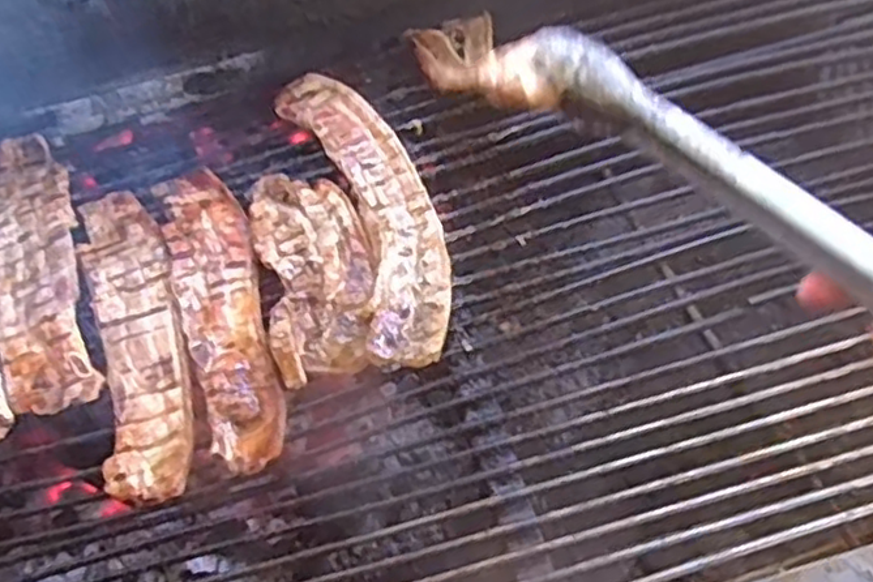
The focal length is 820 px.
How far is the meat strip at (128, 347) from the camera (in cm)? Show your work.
Edges: (121, 192), (156, 502)
Real span ≈ 24.0 cm
Apparent span = √((156 − 121)² + (502 − 192)²) = 312 px
Distance = focal length × real span / apparent span = 820 × 24.0 / 312 = 63.1 cm
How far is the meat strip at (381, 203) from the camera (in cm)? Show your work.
Edges: (318, 73), (431, 364)
Real span ≈ 25.3 cm
Apparent span = √((431 − 318)² + (364 − 73)²) = 312 px
Distance = focal length × real span / apparent span = 820 × 25.3 / 312 = 66.5 cm
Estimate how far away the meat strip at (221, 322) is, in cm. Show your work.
Edges: (193, 171), (259, 471)
Real span ≈ 23.5 cm
Apparent span = √((259 − 193)² + (471 − 171)²) = 307 px
Distance = focal length × real span / apparent span = 820 × 23.5 / 307 = 62.8 cm
